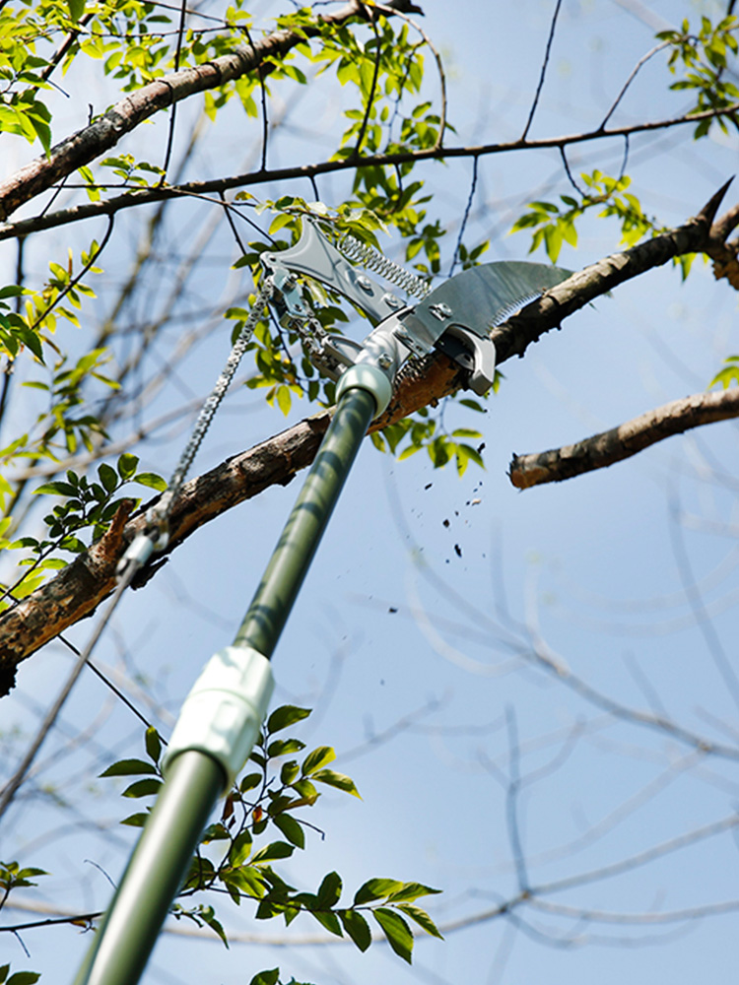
The coil spring at pixel (382, 266) — how wide is it in reality?
Answer:
The breadth of the coil spring at pixel (382, 266) is about 13 mm.
Distance of the pull chain at pixel (196, 439) from the lens?
Answer:
From where the picture was taken, the pull chain at pixel (196, 439) is about 702 mm away.
Quick check: width of the pole joint collar at pixel (225, 709)?
Answer:
A grasp on the pole joint collar at pixel (225, 709) requires a jaw opening of about 35 mm.
